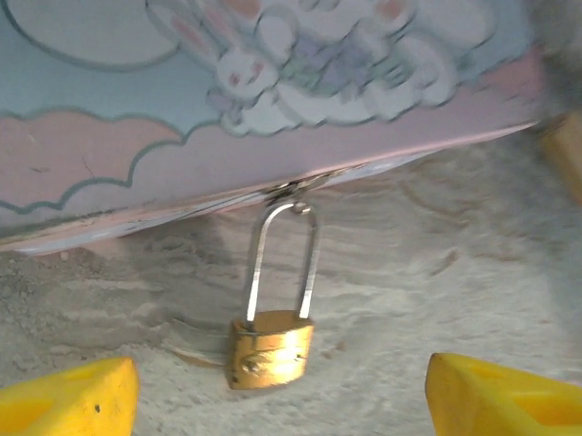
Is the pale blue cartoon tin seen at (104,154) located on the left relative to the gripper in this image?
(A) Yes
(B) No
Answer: A
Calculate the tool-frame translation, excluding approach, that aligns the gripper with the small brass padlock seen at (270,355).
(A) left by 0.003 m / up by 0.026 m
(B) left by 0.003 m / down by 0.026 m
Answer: B
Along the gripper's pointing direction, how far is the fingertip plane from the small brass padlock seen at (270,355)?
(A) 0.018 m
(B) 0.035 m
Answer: B
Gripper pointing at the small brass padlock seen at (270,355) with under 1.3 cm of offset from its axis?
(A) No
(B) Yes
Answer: A
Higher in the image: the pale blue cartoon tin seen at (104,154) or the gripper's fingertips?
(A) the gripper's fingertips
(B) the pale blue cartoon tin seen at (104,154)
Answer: B
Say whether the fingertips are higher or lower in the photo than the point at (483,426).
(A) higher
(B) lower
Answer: A
